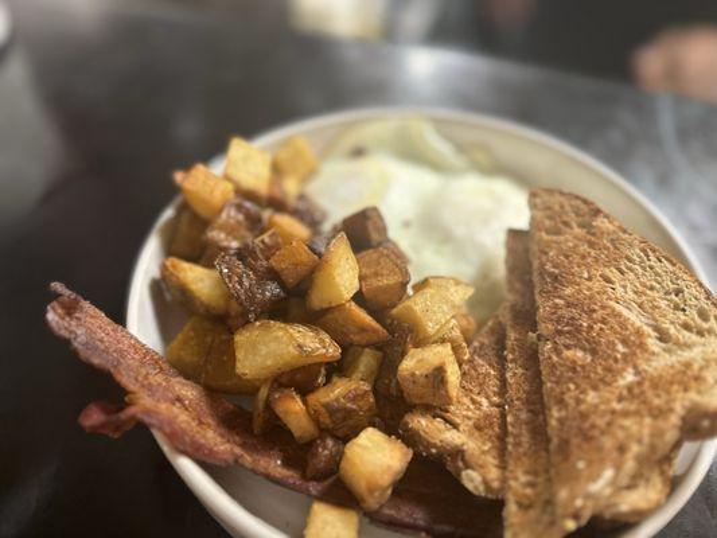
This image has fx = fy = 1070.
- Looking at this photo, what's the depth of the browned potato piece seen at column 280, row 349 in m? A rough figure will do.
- roughly 0.44 meters
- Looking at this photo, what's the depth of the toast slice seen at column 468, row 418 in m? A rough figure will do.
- roughly 0.45 meters
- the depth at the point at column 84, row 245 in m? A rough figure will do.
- roughly 0.60 meters
